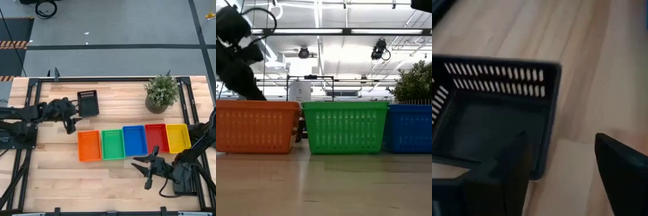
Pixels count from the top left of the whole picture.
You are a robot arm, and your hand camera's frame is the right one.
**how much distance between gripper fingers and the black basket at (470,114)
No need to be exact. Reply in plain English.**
The straight-line distance between the gripper tips and the black basket at (470,114) is 17 centimeters.

